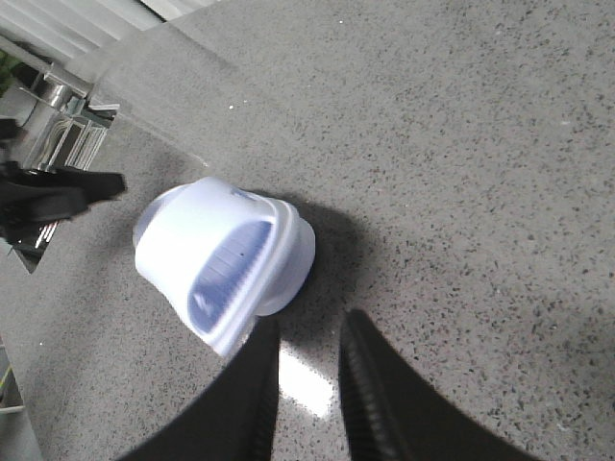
Say which is nearer to the lens: the point at (595, 204) or the point at (197, 140).
Options: the point at (595, 204) | the point at (197, 140)
the point at (595, 204)
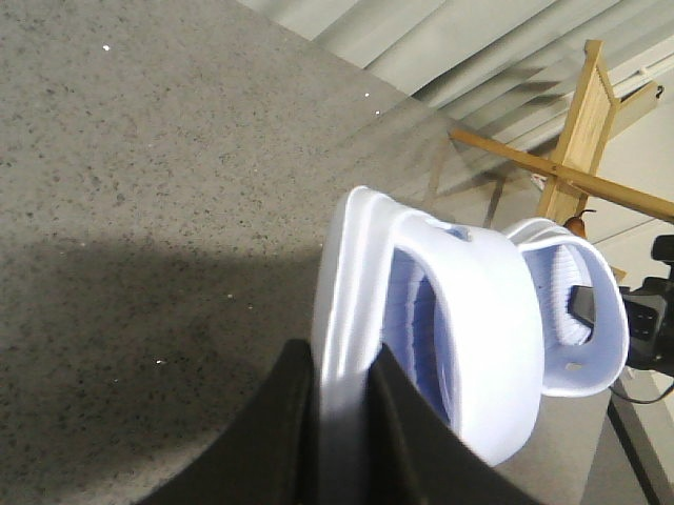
Say which is nearer to the lens: the point at (580, 35) or the point at (187, 367).
Options: the point at (187, 367) | the point at (580, 35)
the point at (187, 367)
